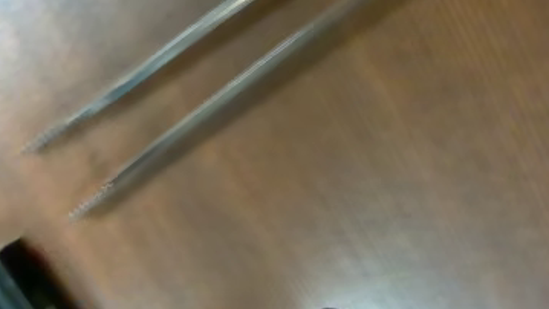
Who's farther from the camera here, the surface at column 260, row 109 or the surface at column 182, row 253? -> surface at column 182, row 253
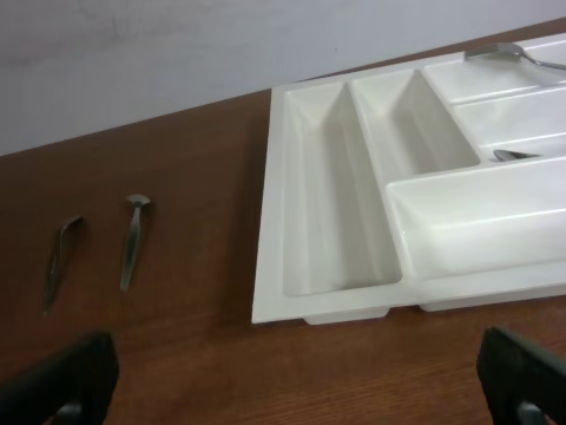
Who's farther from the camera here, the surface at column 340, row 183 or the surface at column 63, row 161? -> surface at column 63, row 161
